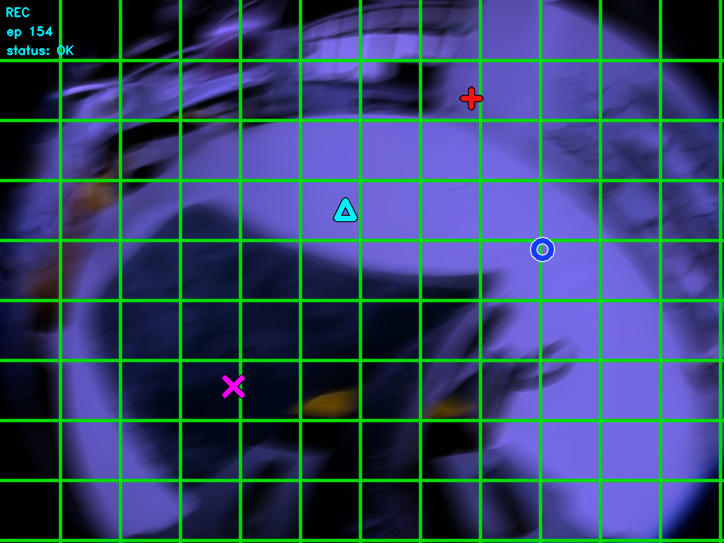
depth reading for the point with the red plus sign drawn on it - 1744 mm
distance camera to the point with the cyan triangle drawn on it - 237 mm
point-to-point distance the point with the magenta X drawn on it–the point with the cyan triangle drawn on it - 192 mm
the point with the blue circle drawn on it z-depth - 257 mm
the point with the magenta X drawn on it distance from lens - 104 mm
